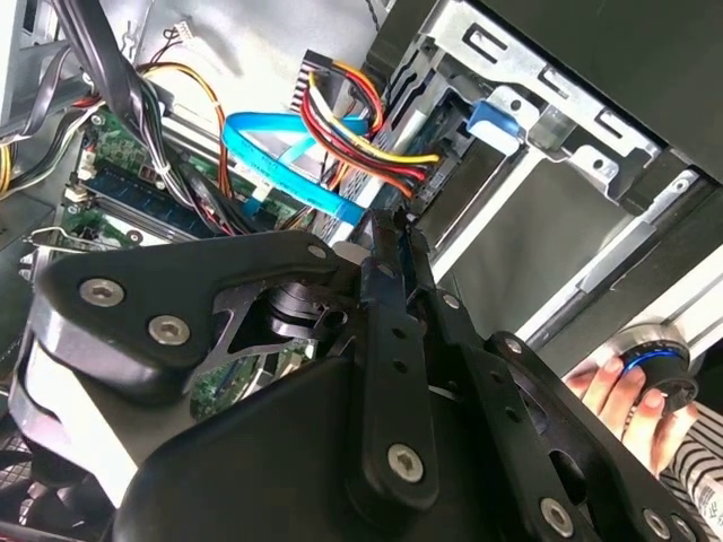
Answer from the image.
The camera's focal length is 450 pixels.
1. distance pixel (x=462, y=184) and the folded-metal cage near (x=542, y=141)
Around 3.0 cm
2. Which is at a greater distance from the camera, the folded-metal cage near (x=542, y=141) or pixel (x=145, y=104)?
Pixel (x=145, y=104)
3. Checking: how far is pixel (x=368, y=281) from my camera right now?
Around 11.1 cm
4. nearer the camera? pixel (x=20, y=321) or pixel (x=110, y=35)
Pixel (x=110, y=35)
